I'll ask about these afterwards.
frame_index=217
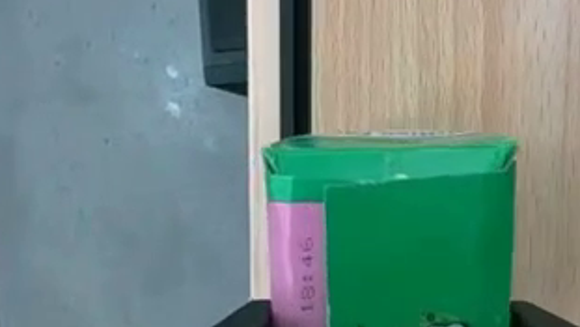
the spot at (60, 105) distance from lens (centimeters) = 133
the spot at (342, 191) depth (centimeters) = 9
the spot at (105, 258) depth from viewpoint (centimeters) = 131
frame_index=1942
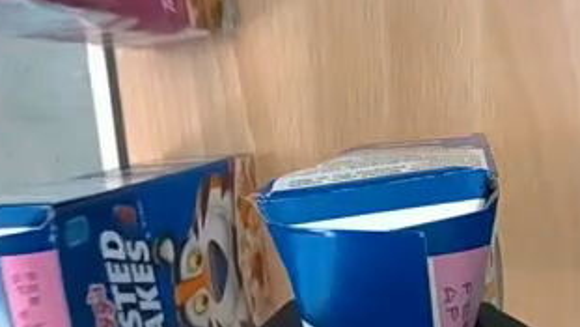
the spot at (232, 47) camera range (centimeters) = 25
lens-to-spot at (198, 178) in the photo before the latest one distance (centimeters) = 122
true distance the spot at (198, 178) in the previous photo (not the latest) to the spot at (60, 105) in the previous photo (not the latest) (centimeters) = 35
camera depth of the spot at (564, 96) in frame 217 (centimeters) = 19
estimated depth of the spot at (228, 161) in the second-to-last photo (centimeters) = 120
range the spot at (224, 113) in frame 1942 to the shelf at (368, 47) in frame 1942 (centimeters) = 6
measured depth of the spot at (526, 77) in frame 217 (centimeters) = 20
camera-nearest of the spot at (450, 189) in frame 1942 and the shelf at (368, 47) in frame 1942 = spot at (450, 189) in frame 1942
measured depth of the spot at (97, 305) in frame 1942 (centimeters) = 15
